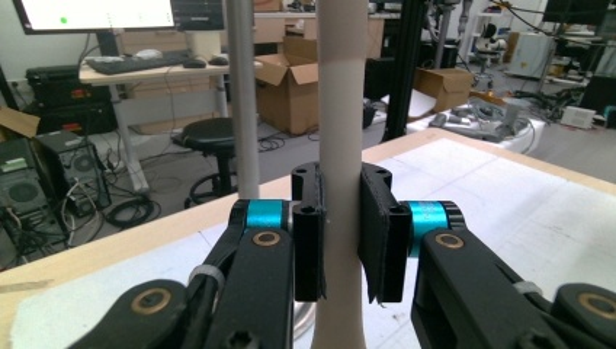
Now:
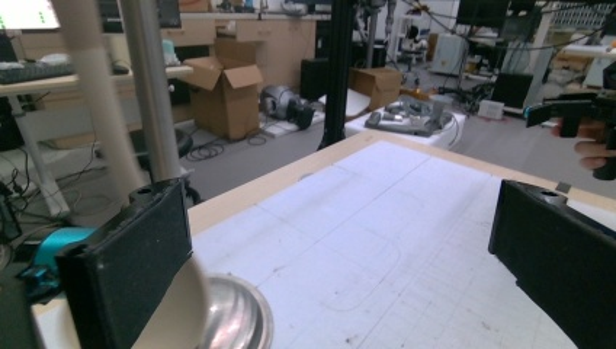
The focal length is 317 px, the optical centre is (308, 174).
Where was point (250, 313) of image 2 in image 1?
hidden
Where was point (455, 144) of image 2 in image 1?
[529, 152]
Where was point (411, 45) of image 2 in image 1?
[487, 45]
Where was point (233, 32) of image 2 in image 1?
[301, 31]
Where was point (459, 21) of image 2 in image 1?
[547, 17]
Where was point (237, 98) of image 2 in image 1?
[301, 94]
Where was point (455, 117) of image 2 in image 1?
[532, 123]
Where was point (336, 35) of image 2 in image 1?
[404, 34]
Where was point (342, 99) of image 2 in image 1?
[405, 99]
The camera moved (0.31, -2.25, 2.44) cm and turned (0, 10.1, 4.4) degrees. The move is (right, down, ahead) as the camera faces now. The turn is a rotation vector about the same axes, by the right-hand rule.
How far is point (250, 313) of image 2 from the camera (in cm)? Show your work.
Match in image 1: hidden, so can't triangulate
Estimated depth ≈ 32.2 cm
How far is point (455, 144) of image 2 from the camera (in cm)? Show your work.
Match in image 1: (529, 152)
Lens distortion: small
Without the rotation = (529, 152) rotated by (0, -10.1, -4.4) degrees = (452, 141)
Disparity in x = 452 - 455 = -3 px, too small to triangulate
Estimated depth ≈ 239.9 cm
